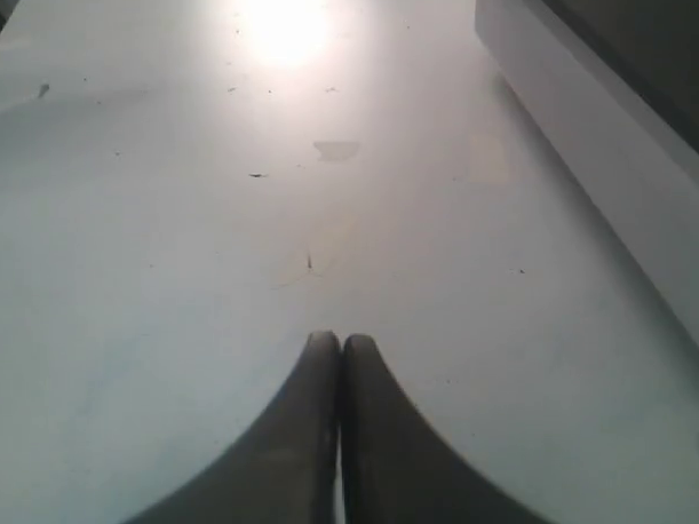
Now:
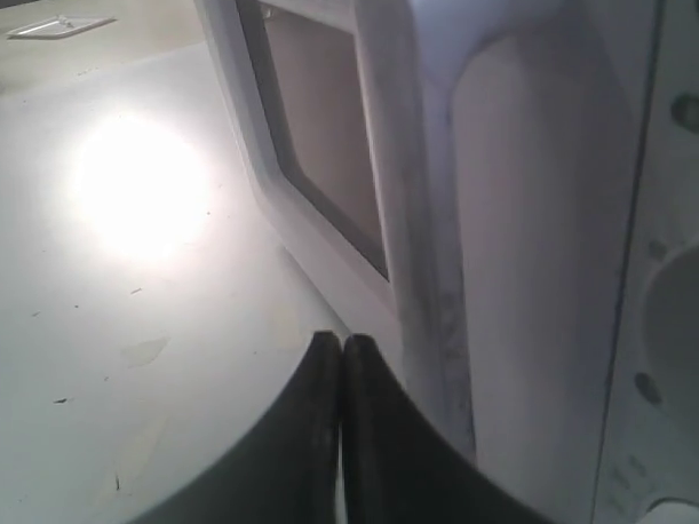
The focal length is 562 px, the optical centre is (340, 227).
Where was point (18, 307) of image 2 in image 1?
[214, 80]
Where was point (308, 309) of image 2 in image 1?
[523, 152]
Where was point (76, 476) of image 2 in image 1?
[268, 246]
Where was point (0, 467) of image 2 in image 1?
[197, 219]
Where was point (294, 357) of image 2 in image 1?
[500, 194]
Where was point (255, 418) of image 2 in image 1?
[453, 241]
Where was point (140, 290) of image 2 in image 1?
[334, 90]
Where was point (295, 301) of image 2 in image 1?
[505, 138]
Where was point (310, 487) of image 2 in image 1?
on the gripper
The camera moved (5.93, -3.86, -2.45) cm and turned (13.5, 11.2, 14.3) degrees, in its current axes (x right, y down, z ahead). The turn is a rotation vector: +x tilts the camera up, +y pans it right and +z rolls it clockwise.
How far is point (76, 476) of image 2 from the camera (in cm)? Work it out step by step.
In image 1: (268, 246)
Lens distortion: small
Corrected for the turn = (268, 246) rotated by (-13.5, -11.2, -14.3) degrees = (172, 419)
Parallax in x = 172 - 76 = 96 px
Pixels from centre = 172 - 340 = -168 px
Depth = (focal length · move right - pixels from centre · move ahead) / parallax = (562 · 5.93 - (-168) · (-2.45)) / 96 = (3332.66 - 411.6) / 96 = 2921.06 / 96 = 30.4 cm
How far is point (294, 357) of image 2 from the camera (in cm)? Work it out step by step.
In image 1: (500, 194)
Lens distortion: small
Corrected for the turn = (500, 194) rotated by (-13.5, -11.2, -14.3) degrees = (391, 301)
Parallax in x = 391 - 294 = 97 px
Pixels from centre = 391 - 340 = 51 px
Depth = (focal length · move right - pixels from centre · move ahead) / parallax = (562 · 5.93 - 51 · (-2.45)) / 97 = (3332.66 - (-124.95)) / 97 = 3457.61 / 97 = 35.6 cm
